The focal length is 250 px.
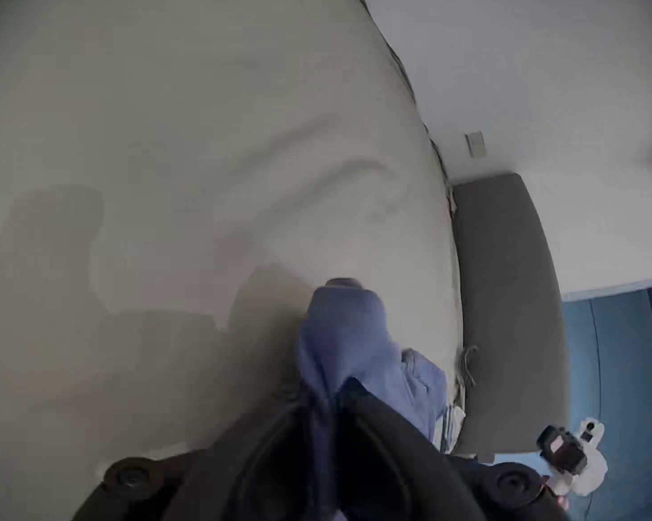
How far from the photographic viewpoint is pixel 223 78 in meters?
0.128

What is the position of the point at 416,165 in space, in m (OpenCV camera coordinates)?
(0.239, -0.253, 0.620)

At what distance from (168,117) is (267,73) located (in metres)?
0.105

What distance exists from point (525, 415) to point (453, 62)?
1.584m

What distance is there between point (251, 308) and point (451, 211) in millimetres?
1467

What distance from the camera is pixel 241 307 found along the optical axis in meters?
0.126

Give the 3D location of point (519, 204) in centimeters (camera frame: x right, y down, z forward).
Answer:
(108.3, -32.5, 114.1)

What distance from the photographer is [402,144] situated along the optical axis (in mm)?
515

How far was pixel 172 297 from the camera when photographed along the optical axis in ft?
0.316

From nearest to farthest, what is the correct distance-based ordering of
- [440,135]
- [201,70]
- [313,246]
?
[201,70] < [313,246] < [440,135]

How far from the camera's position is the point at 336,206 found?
219mm

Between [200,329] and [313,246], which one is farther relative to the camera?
[313,246]

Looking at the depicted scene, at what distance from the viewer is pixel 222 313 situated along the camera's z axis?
0.116 meters

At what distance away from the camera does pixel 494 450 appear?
2.209 ft

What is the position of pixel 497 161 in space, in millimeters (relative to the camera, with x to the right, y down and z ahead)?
(1043, -616, 1259)

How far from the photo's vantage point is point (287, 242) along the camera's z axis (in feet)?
0.527

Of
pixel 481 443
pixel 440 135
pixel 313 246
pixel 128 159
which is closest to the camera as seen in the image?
pixel 128 159

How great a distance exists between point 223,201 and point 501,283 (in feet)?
4.134

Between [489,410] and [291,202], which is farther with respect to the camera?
[489,410]

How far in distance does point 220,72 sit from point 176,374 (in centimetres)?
17.3

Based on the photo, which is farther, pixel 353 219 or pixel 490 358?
pixel 490 358

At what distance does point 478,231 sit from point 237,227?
1.413 m

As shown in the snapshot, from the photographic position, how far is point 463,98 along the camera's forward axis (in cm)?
101.4
